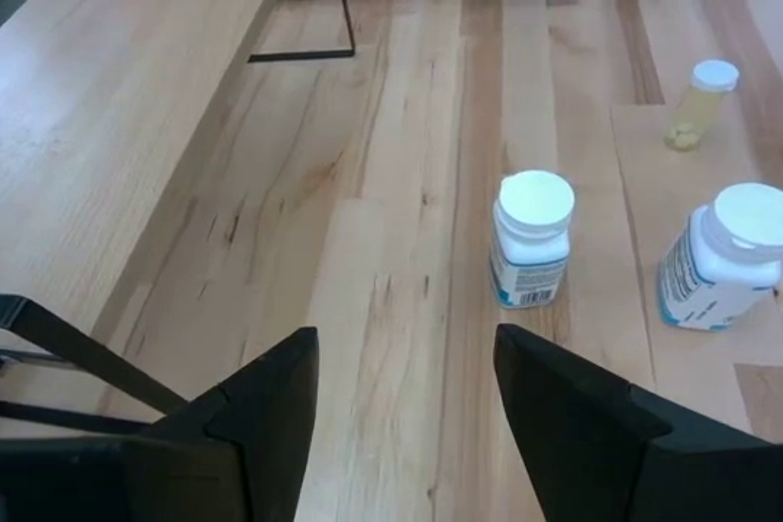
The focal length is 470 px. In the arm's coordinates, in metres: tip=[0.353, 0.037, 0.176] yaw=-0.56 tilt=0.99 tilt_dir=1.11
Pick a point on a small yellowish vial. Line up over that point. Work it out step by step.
Small yellowish vial: at (714, 80)
Where the gripper would land: (431, 496)
Gap right in the picture ≈ 0.209 m
Gap up in the picture ≈ 0.231 m
Picture right, in the arm's axes = (cos(yaw), sin(yaw)) = (cos(-0.56), sin(-0.56)) = (0.847, -0.531)
Picture up, in the arm's axes = (-sin(yaw), cos(yaw)) = (0.531, 0.847)
Move = gap right · picture right + gap up · picture up = 0.209 · (0.847, -0.531) + 0.231 · (0.531, 0.847) = (0.300, 0.085) m
New position = tip + move = (0.353, 0.037) + (0.300, 0.085) = (0.653, 0.122) m
Distance to move = √(0.300² + 0.085²) = 0.312 m
Lined up already (within 0.02 m)? 0.312 ≥ 0.02, so no
